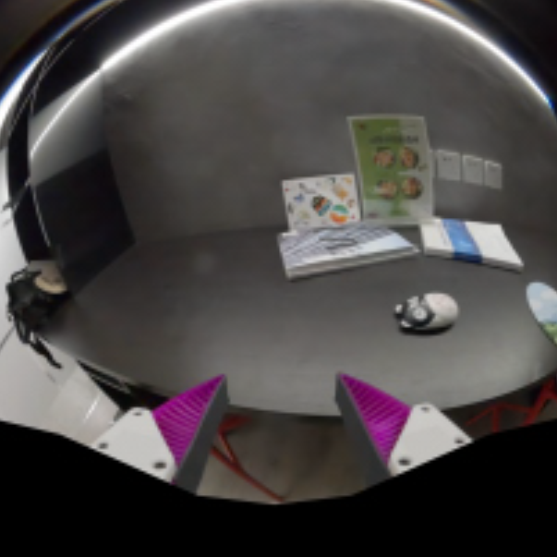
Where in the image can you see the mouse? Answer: (425, 311)
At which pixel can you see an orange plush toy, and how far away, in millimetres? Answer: no orange plush toy in this image
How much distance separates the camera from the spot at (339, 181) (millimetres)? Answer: 645
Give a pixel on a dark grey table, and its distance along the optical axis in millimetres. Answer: (228, 295), 472 mm
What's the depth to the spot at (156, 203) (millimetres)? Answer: 816
